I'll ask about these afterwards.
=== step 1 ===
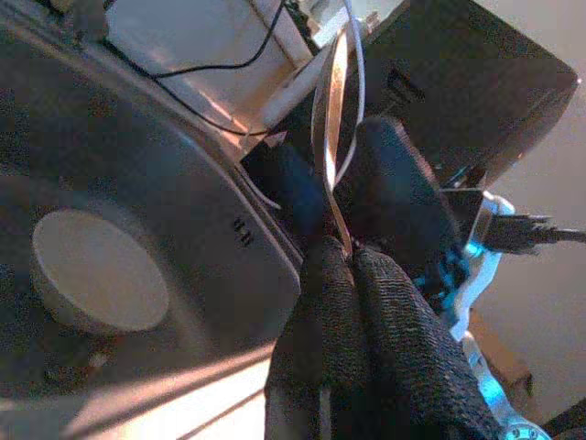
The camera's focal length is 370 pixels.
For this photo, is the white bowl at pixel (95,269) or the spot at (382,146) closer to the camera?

the spot at (382,146)

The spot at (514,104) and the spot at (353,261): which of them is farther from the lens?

the spot at (514,104)

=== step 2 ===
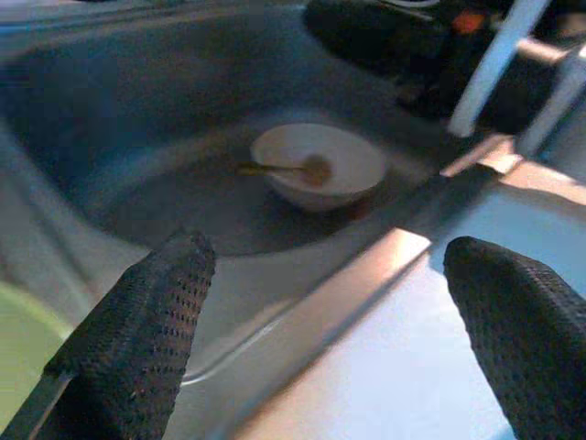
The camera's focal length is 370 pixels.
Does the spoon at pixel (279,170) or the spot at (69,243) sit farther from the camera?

the spoon at pixel (279,170)

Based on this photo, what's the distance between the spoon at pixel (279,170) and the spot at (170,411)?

14.7 inches

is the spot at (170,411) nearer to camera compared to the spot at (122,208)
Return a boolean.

true

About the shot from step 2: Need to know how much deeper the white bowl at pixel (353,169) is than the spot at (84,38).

3.7 inches

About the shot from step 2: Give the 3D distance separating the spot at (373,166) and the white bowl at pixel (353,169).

0.9 inches

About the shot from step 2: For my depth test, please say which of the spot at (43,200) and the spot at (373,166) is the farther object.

the spot at (373,166)

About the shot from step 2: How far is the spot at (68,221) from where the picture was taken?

7.2 inches

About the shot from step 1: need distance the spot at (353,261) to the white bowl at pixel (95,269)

14.8 inches

